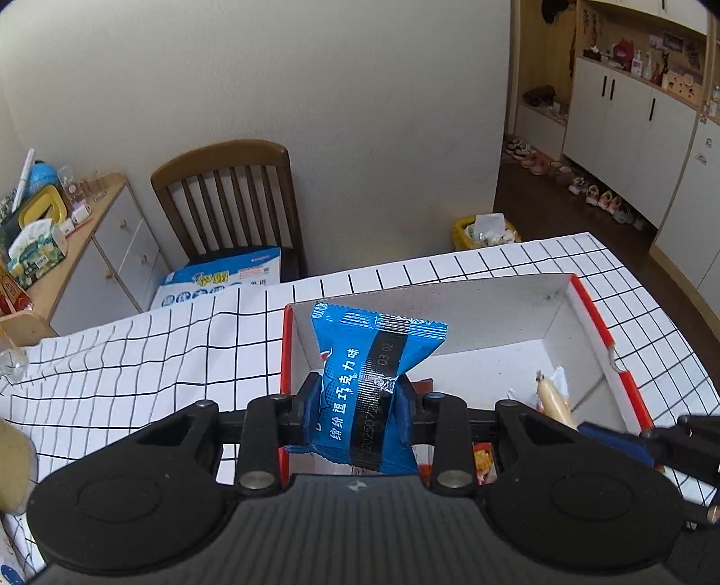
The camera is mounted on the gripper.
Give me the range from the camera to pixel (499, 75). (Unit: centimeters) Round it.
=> 86 cm
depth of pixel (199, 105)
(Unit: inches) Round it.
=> 29 in
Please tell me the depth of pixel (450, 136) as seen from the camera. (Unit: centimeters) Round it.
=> 100 cm
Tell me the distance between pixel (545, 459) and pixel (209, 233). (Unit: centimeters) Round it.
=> 113 cm
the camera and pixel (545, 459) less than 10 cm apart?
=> Yes
